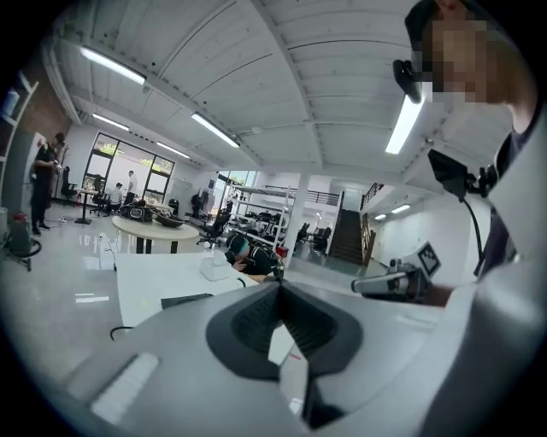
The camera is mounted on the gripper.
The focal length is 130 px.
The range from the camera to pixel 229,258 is 1.102 m.
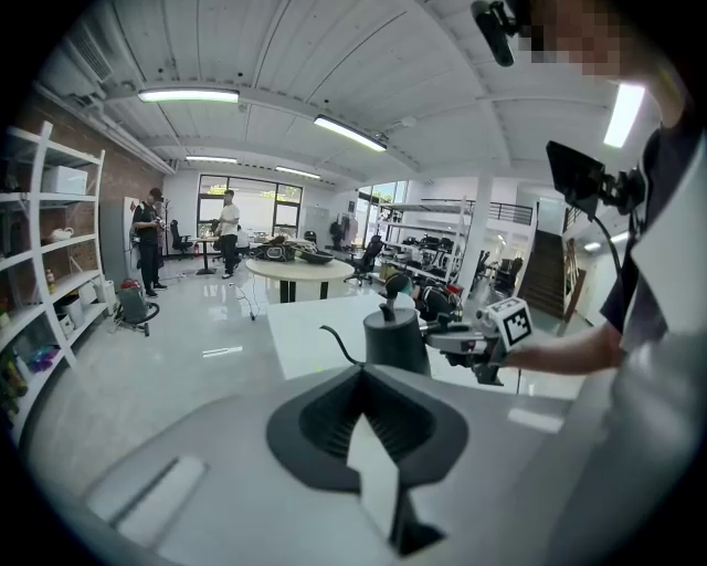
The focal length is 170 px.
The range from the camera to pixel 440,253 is 2.610 m.
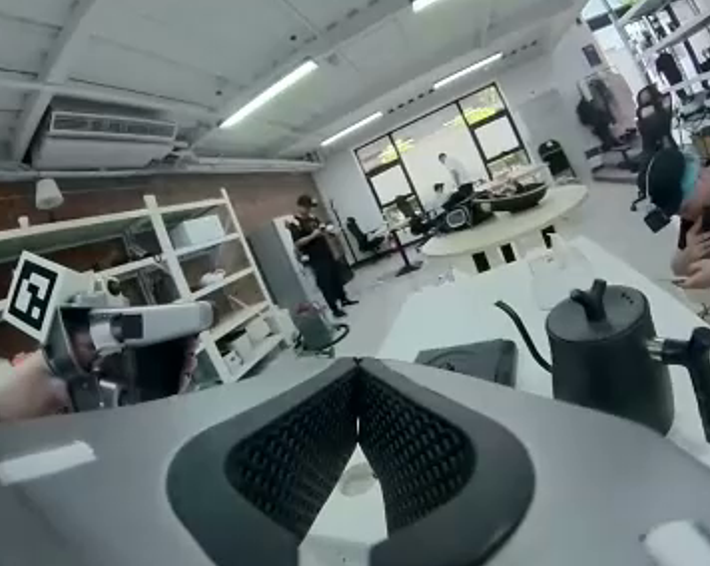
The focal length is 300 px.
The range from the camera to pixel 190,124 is 2.952 m.
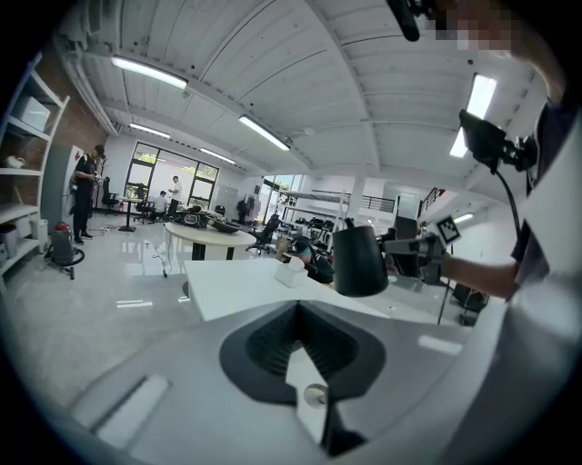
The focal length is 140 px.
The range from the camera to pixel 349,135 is 2.166 m.
